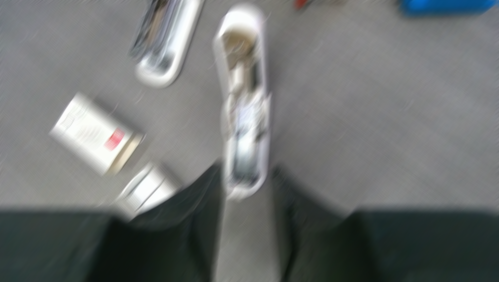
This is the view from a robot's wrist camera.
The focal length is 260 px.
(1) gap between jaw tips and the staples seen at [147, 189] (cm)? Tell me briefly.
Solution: Around 7.8 centimetres to the staples seen at [147, 189].
